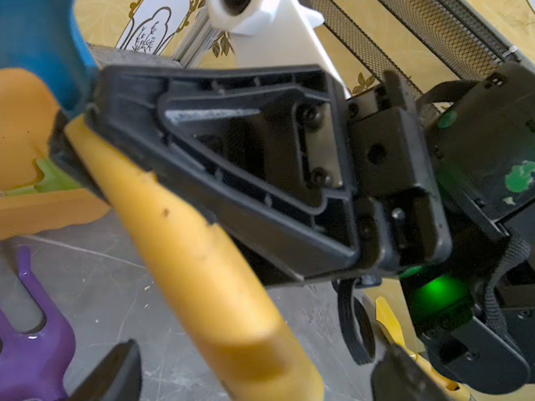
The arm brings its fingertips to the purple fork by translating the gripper 5.8 inches left, 5.2 inches down and 3.4 inches forward.
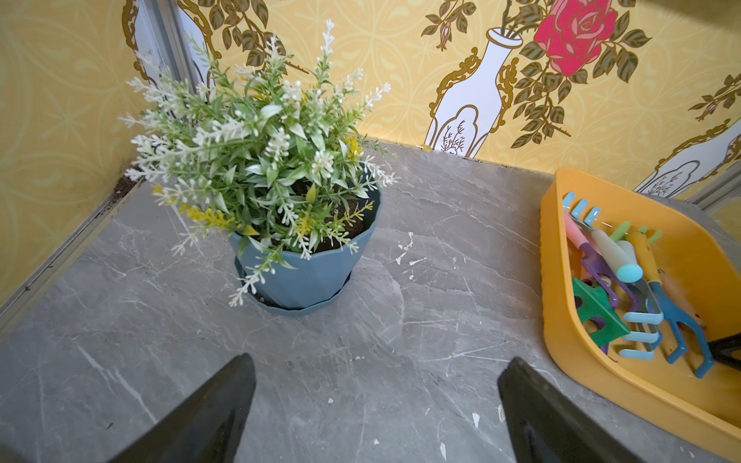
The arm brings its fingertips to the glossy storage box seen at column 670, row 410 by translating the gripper 11.1 inches right, 6.7 inches down and 3.2 inches forward.
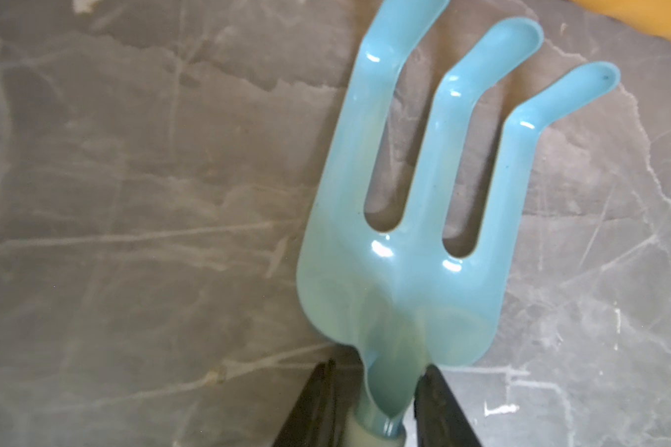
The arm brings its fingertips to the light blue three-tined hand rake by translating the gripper 0.3 inches right, 0.7 inches up and 0.5 inches forward.
